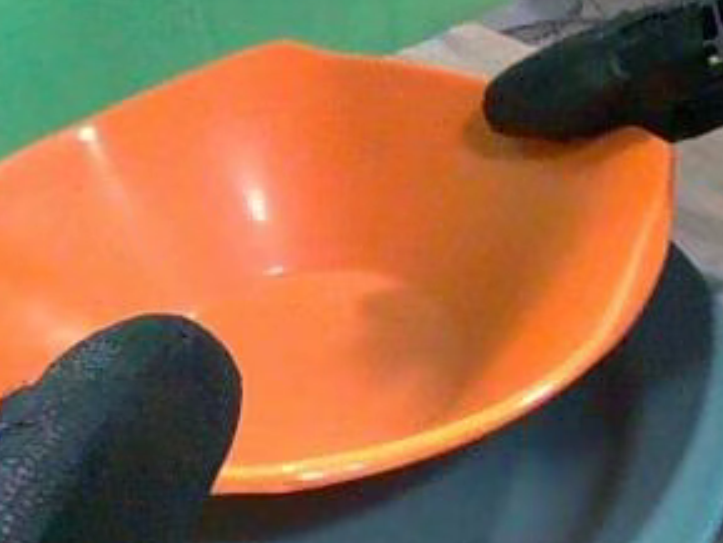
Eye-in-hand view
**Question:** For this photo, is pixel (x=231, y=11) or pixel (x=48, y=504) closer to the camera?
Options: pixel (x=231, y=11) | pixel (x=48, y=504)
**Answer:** pixel (x=48, y=504)

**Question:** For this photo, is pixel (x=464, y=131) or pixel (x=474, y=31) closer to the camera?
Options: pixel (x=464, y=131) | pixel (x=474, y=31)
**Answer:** pixel (x=464, y=131)

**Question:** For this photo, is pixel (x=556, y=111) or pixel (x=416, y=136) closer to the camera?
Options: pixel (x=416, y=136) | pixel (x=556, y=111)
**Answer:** pixel (x=556, y=111)

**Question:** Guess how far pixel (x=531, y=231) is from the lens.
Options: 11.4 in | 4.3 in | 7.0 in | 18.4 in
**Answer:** 11.4 in

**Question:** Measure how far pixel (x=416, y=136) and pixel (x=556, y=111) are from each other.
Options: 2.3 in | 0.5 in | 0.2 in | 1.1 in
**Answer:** 2.3 in

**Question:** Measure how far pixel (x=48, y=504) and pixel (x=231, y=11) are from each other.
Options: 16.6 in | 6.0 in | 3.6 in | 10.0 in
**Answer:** 16.6 in

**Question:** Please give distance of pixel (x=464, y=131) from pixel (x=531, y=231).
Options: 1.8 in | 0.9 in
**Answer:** 1.8 in

